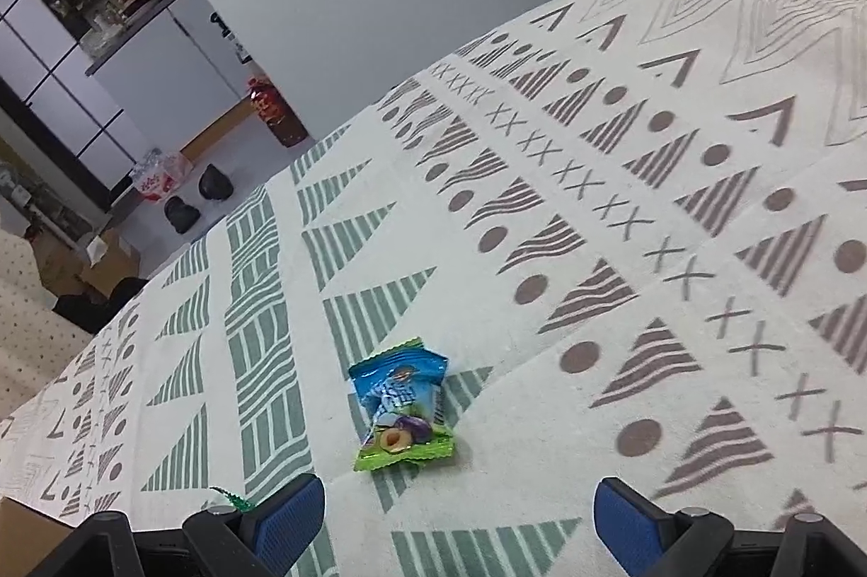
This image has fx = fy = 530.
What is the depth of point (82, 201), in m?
2.62
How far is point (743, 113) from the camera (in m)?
0.24
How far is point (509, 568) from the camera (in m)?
0.18
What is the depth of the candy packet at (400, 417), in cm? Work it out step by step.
True span ≈ 5.1 cm
Opposite edges: (396, 346), (404, 460)
Span in the image = sqrt((404 - 396)^2 + (460 - 346)^2) = 114 px
Distance from the camera = focal length * true span / span in the image = 530 * 5.1 / 114 = 23.7 cm
